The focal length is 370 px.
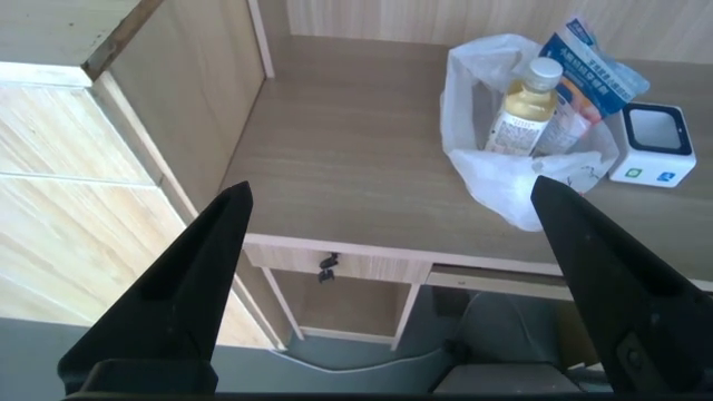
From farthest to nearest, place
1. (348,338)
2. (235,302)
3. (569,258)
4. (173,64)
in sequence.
1. (348,338)
2. (235,302)
3. (173,64)
4. (569,258)

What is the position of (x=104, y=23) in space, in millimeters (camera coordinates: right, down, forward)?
(-215, -156, 313)

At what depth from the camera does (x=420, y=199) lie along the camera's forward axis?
1.755 feet

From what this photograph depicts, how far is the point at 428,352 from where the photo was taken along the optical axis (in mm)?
1101

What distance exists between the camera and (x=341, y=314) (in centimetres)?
106.8

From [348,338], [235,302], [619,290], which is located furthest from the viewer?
[348,338]

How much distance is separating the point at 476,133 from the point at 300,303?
67.3 centimetres

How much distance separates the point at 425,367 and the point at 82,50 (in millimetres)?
1068

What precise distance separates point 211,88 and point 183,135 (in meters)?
0.092

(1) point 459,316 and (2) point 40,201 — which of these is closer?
(2) point 40,201

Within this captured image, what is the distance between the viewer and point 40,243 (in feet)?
1.890

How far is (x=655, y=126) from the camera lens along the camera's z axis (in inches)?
21.40

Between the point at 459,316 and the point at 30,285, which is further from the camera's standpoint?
the point at 459,316

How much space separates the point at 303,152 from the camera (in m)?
0.583

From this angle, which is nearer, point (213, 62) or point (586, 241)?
point (586, 241)

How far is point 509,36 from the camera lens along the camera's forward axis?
0.575 meters

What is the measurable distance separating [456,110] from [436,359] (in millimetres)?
810

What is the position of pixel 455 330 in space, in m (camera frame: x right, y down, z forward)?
(0.301, 0.378, 1.136)

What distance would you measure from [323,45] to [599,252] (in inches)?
29.55

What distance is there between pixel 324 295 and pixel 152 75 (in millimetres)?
838

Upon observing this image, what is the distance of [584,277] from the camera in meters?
0.102

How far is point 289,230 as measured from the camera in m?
0.501

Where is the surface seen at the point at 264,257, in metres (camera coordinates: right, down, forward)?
(-0.146, 0.081, 0.591)
